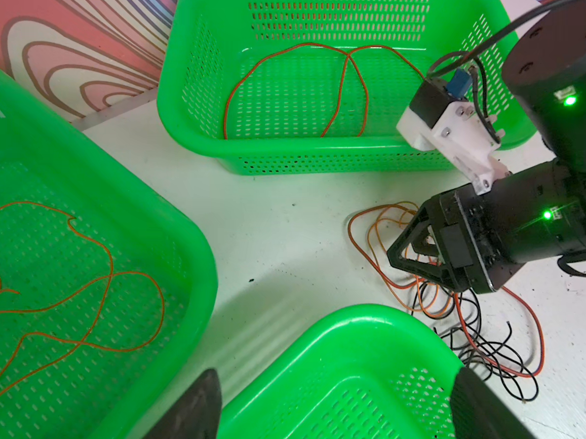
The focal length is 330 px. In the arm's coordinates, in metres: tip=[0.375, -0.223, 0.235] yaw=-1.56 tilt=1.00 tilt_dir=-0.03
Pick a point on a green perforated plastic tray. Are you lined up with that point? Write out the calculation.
Green perforated plastic tray: pixel (339, 426)
Where the gripper would land, going straight down: (317, 403)
Offset right in the image ≈ 0.019 m
Offset up in the image ≈ -0.016 m
Image right, in the arm's axes = (cos(yaw), sin(yaw)) = (cos(-1.56), sin(-1.56)) = (0.011, -1.000)
Image up, in the arm's axes = (-sin(yaw), cos(yaw)) = (1.000, 0.011)
Move = offset right × image right + offset up × image up = 0.019 × (0.011, -1.000) + (-0.016) × (1.000, 0.011) = (-0.016, -0.019) m
Goal = tip + move = (0.375, -0.223) + (-0.016, -0.019) = (0.359, -0.242) m
Length of the move = √((-0.016)² + (-0.019)²) = 0.025 m
Lined up (within 0.02 m)? 0.025 ≥ 0.02, so no
